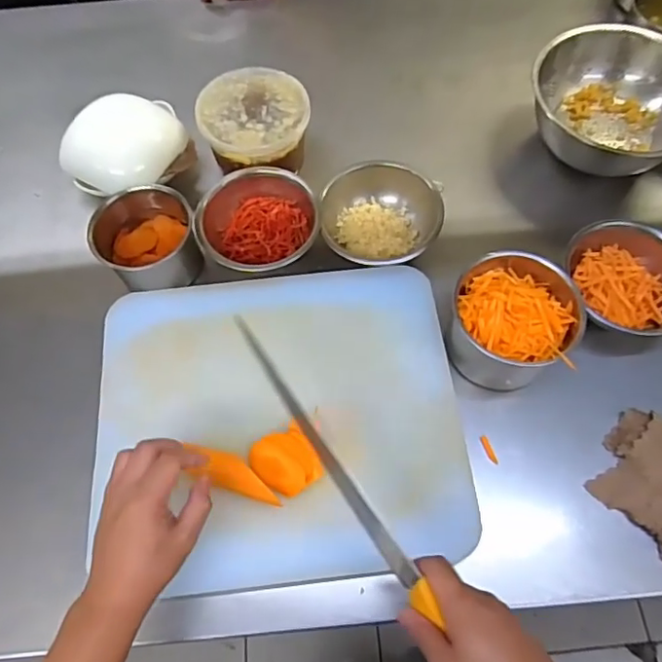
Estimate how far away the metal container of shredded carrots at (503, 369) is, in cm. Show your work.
Endpoints: (451, 321), (587, 321)
Actual span ≈ 15.5 cm
Span in the image = 587 - 451 = 136 px
Focal length ≈ 570 px
Distance from the camera = focal length * actual span / span in the image = 570 * 15.5 / 136 = 65.0 cm
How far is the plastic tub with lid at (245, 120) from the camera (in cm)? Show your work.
Endpoints: (195, 118), (310, 118)
Actual span ≈ 16.3 cm
Span in the image = 310 - 195 = 115 px
Distance from the camera = focal length * actual span / span in the image = 570 * 16.3 / 115 = 80.8 cm
